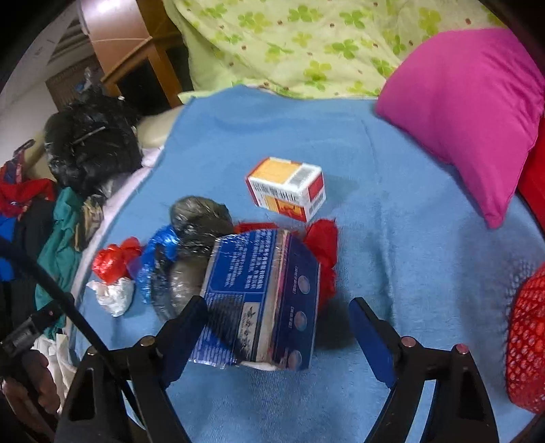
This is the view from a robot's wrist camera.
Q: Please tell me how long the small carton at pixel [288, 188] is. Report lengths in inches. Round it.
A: 4 inches
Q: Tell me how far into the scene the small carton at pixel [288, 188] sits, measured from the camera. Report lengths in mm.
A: 208 millimetres
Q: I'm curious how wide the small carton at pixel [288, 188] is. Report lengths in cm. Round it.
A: 6 centimetres
